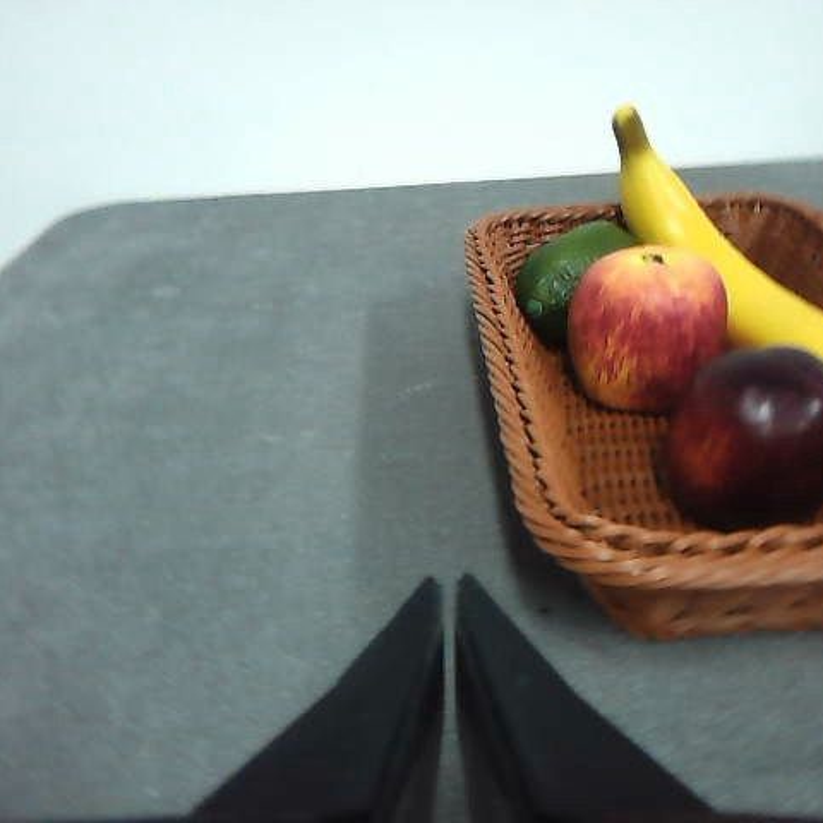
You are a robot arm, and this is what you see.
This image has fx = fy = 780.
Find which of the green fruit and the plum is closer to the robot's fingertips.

The plum

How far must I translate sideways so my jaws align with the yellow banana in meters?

Right 0.138m

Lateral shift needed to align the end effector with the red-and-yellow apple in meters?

Right 0.080m

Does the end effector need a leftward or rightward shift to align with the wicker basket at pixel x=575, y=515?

Right

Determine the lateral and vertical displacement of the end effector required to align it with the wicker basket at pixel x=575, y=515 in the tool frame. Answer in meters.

Right 0.034m, down 0.033m

